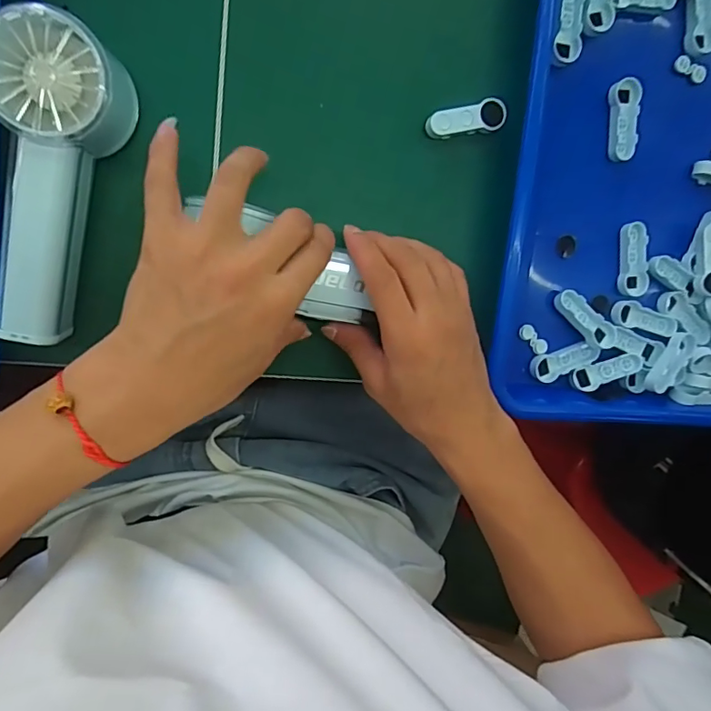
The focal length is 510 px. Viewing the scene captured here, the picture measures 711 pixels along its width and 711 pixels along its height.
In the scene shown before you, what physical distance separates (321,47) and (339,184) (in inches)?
3.30

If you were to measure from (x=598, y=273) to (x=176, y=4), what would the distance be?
0.339 metres

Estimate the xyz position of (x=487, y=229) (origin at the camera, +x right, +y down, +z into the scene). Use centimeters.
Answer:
(8.9, -8.4, 34.3)

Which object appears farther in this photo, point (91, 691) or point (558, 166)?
point (558, 166)

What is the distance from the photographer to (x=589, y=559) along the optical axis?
29.9 centimetres

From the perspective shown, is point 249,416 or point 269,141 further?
point 249,416

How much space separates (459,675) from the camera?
8.98 inches

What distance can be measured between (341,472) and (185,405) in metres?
0.200

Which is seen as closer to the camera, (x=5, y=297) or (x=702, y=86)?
(x=5, y=297)

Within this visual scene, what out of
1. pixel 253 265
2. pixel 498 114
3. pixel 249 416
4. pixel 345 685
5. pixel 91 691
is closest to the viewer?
pixel 91 691

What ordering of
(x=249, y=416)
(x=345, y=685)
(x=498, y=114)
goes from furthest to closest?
1. (x=249, y=416)
2. (x=498, y=114)
3. (x=345, y=685)

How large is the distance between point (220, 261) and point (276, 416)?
0.208 meters

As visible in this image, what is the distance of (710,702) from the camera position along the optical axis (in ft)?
0.836

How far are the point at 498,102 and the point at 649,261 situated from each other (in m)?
0.154

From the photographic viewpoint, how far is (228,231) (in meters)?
0.236

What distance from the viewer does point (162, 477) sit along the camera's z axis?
379 mm

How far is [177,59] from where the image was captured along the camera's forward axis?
352 millimetres

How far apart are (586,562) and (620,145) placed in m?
0.267

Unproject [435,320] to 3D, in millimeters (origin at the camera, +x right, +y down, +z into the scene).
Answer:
(44, -19, 282)

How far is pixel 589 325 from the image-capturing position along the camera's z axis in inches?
13.93

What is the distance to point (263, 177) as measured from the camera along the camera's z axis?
344mm

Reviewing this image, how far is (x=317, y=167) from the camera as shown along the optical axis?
0.350m

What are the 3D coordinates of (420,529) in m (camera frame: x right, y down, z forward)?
(0.058, 0.154, 0.454)
